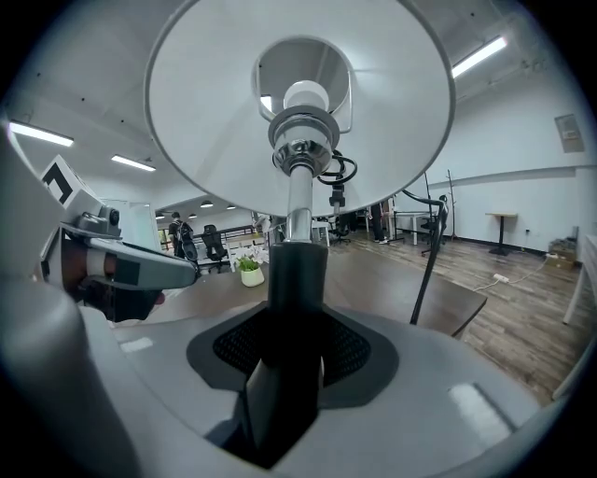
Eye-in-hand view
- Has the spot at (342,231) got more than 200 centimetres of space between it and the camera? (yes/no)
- Yes.
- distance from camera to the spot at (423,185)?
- Around 200 centimetres.
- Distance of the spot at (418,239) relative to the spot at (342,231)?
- 204 centimetres or so.
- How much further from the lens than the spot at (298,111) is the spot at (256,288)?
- I'd say 52 centimetres.
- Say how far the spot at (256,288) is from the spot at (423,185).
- It comes to 310 centimetres.
